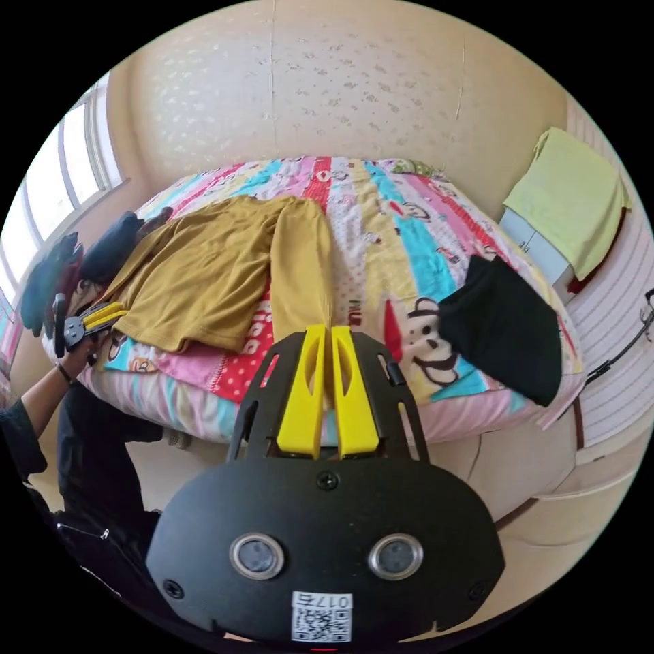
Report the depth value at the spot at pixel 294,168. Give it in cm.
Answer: 107.6 cm
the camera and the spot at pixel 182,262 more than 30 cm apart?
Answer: yes
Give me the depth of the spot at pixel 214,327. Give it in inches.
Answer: 11.6 in
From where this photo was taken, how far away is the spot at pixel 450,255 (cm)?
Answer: 51.2 cm
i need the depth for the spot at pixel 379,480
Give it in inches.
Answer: 1.7 in
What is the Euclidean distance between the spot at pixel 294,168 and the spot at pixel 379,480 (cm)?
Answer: 162.7 cm
